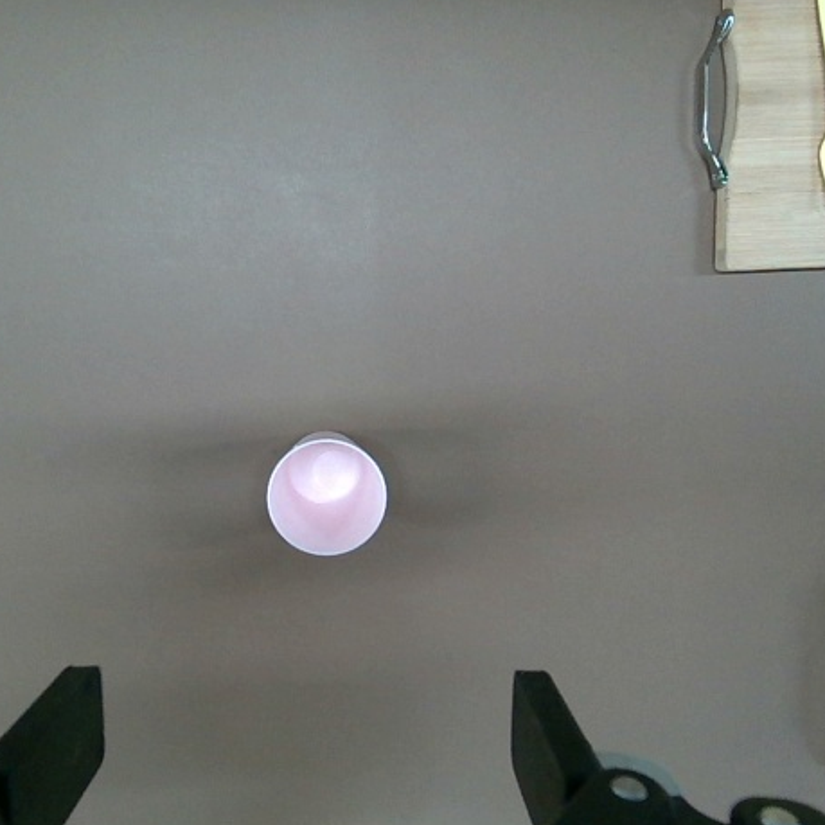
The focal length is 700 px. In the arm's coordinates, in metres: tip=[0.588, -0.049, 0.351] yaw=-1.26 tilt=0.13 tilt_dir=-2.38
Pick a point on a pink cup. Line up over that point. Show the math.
Pink cup: at (326, 486)
Going straight down, the gripper lands at: (313, 410)
Offset right in the image: about 0.008 m
Offset up in the image: about -0.056 m
Image right, in the arm's axes = (cos(yaw), sin(yaw)) = (cos(-1.26), sin(-1.26)) = (0.306, -0.952)
Image up, in the arm's axes = (-sin(yaw), cos(yaw)) = (0.952, 0.306)
Move = offset right * image right + offset up * image up = 0.008 * (0.306, -0.952) + (-0.056) * (0.952, 0.306) = (-0.051, -0.025) m
New position = tip + move = (0.588, -0.049) + (-0.051, -0.025) = (0.537, -0.074) m
Distance to move = sqrt((-0.051)^2 + (-0.025)^2) = 0.057 m
Lined up before the move (within 0.02 m)? 0.057 >= 0.02, so no
